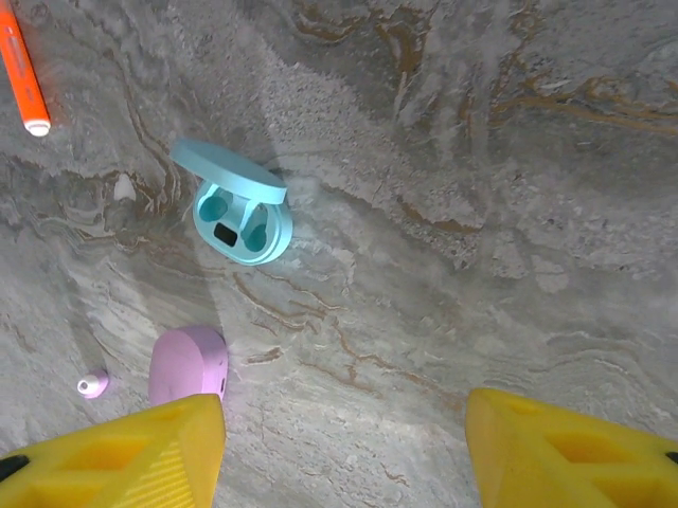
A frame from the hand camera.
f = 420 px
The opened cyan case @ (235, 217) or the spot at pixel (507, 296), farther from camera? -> opened cyan case @ (235, 217)
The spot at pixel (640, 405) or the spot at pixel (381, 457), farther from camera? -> spot at pixel (381, 457)
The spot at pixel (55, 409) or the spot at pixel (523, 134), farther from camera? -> spot at pixel (55, 409)
